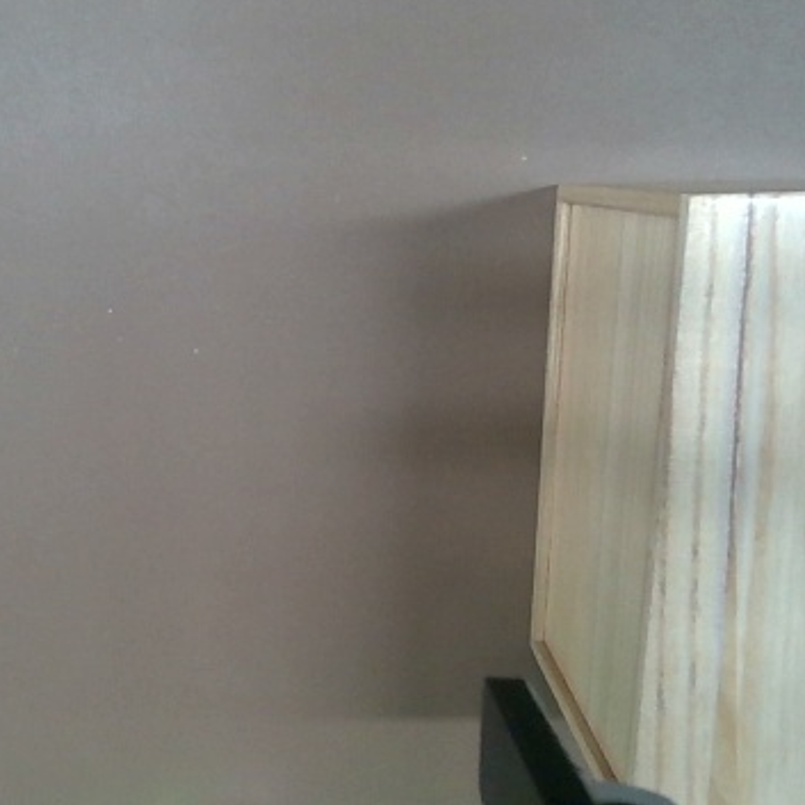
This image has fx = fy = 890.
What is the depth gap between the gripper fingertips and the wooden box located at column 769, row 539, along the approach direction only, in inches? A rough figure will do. around 10 inches
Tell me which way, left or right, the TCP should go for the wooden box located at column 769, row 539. right
